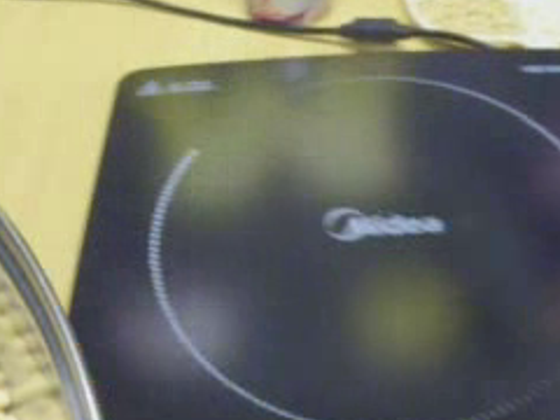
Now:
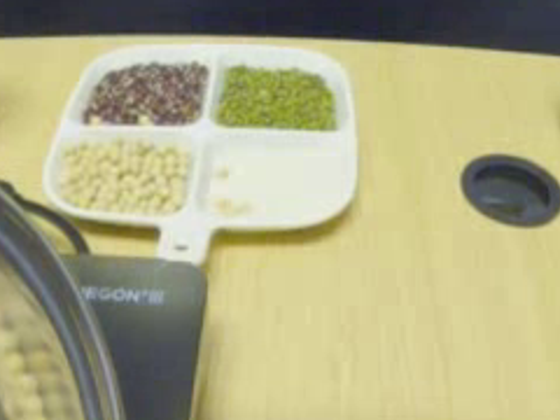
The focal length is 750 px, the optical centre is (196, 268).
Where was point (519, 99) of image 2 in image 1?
out of view
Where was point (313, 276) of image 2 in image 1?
out of view
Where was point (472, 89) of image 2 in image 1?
out of view
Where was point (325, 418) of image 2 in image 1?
out of view
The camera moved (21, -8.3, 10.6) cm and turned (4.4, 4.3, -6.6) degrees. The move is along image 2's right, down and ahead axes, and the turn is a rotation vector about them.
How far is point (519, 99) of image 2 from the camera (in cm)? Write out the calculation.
In image 1: out of view, so can't triangulate
Depth ≈ 41.4 cm
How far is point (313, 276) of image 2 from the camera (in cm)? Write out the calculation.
In image 1: out of view, so can't triangulate
Depth ≈ 32.6 cm
